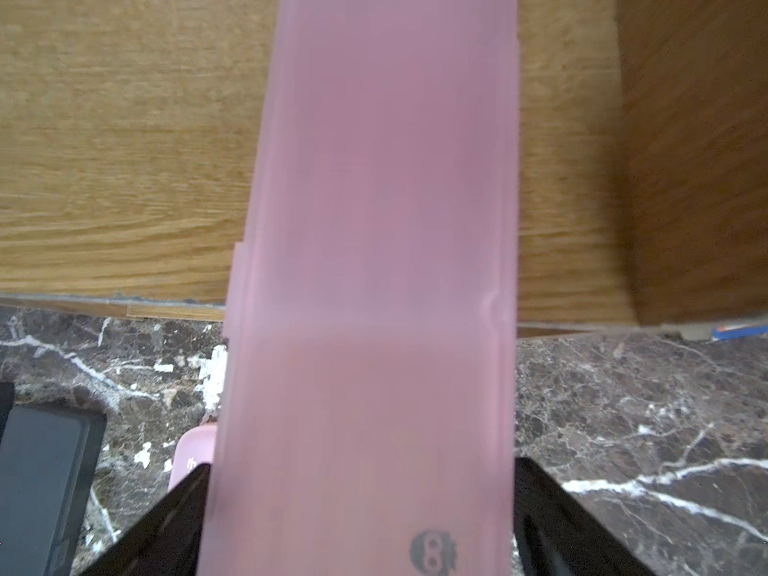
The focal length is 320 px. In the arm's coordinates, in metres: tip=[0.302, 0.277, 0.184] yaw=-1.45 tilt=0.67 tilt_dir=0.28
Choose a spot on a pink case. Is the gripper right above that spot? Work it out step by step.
Pink case: at (368, 300)
Spot straight below the gripper: (373, 473)
Error right in the picture ~ -0.001 m
Error up in the picture ~ 0.045 m
Picture right, in the arm's axes = (cos(yaw), sin(yaw)) = (cos(-1.45), sin(-1.45)) = (0.121, -0.993)
Picture up, in the arm's axes = (-sin(yaw), cos(yaw)) = (0.993, 0.121)
Move = error right * picture right + error up * picture up = -0.001 * (0.121, -0.993) + 0.045 * (0.993, 0.121) = (0.045, 0.006) m
Target = tip + move = (0.302, 0.277) + (0.045, 0.006) = (0.347, 0.283) m
Length of the move = sqrt(0.045**2 + 0.006**2) = 0.045 m
Lined up (within 0.02 m)? 0.045 >= 0.02, so no
